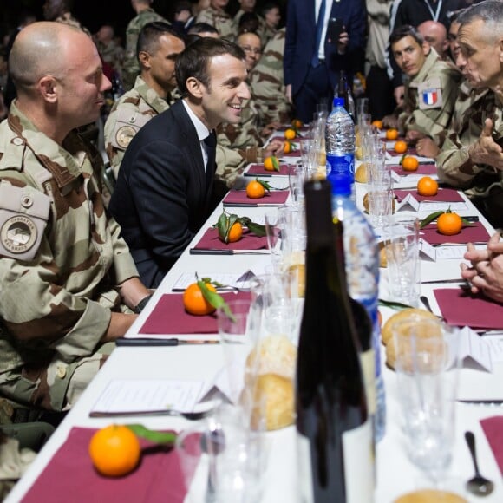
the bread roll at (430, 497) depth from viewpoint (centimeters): 118.4
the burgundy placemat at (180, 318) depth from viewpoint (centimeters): 172.9
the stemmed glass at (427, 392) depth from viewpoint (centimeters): 123.0
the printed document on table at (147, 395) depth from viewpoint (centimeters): 144.1
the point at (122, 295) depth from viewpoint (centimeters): 235.4
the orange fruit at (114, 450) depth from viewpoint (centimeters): 124.6
